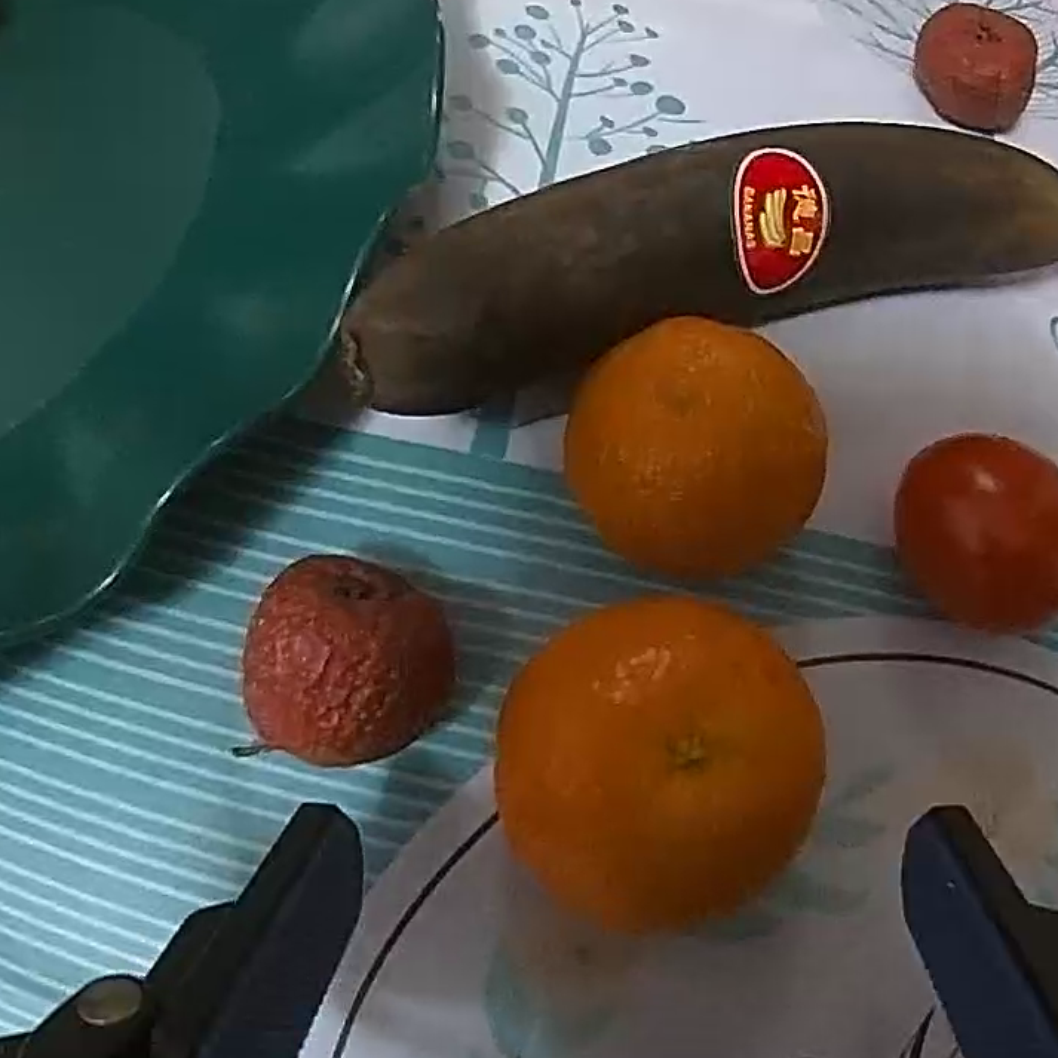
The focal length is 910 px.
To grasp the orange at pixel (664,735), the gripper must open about 44 mm.
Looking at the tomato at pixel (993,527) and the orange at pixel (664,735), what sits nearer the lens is the orange.
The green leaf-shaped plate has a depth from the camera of 148 mm.
